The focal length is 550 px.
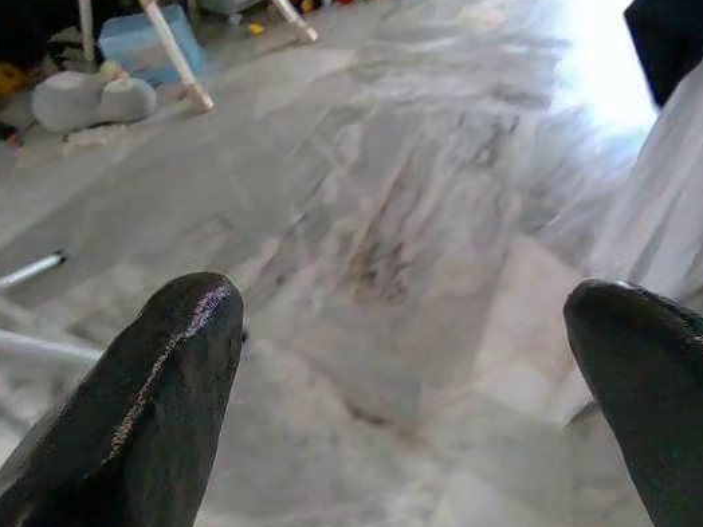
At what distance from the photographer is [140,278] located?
1211 mm

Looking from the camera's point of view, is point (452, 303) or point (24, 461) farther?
point (452, 303)

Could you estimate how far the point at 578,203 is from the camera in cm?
116.5

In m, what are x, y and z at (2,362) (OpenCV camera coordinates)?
(-0.689, 0.197, 1.104)

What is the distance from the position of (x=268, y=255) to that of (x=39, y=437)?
114.9 centimetres

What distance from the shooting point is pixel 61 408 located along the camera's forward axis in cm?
6.3

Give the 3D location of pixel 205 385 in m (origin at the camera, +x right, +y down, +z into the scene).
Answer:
(-0.022, 0.019, 0.083)

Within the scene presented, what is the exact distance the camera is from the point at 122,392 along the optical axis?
6.4 centimetres

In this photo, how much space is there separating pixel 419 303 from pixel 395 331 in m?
0.08

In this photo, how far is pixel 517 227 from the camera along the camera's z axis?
1.14 metres

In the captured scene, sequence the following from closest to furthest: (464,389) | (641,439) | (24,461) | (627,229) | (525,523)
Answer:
(24,461), (641,439), (627,229), (525,523), (464,389)

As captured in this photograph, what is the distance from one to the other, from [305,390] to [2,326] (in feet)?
1.93

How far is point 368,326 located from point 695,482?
95.7cm

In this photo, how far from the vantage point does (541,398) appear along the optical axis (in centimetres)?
86.5

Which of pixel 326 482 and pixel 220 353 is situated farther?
pixel 326 482

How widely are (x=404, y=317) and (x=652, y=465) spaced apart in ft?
3.11

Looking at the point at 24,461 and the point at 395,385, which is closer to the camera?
the point at 24,461

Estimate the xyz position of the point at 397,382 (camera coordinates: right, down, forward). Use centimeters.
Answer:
(8.1, 20.6, 92.7)

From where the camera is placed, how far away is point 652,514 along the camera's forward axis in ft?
0.26

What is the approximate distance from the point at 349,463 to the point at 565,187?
0.78 metres

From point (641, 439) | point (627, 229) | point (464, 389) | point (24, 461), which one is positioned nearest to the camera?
point (24, 461)

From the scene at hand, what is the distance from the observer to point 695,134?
42.6cm

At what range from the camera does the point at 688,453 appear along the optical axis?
6.8 centimetres
